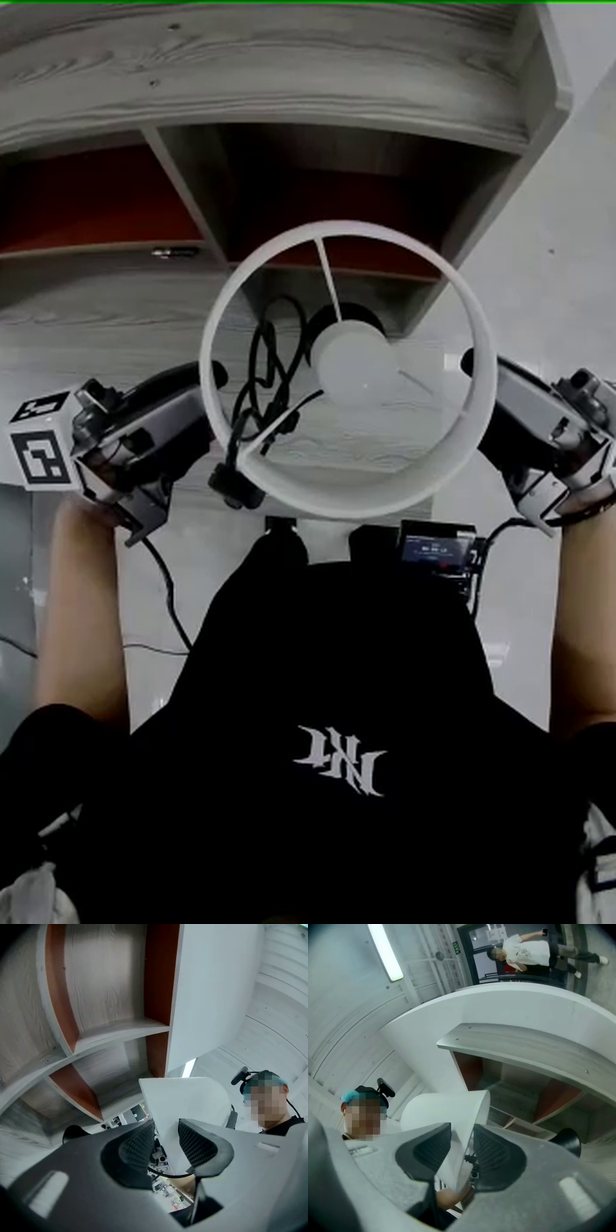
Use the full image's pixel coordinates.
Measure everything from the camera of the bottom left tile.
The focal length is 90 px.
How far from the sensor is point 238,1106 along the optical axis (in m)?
1.465

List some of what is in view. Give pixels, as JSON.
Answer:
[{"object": "thin white shade", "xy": [183, 1101]}]

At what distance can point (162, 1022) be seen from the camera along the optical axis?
20.6cm

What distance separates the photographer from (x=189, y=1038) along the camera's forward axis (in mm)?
476

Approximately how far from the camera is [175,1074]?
3.147 meters

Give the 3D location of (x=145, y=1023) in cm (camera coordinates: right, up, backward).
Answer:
(-2.3, 13.5, -20.8)

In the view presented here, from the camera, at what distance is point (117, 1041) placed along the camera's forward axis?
15.9cm

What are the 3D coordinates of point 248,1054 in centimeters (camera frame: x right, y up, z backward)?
(151.3, 38.3, -98.1)

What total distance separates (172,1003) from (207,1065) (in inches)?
81.11

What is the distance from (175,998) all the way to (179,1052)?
0.380 meters

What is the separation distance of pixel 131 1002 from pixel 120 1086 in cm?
32.2

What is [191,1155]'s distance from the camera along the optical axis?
0.081 metres

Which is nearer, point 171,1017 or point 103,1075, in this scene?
point 171,1017

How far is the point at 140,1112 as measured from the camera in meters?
2.416

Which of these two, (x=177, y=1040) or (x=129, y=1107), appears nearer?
(x=129, y=1107)

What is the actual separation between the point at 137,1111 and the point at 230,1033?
2562 millimetres

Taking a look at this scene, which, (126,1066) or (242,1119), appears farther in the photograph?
(242,1119)

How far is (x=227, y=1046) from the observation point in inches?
49.93
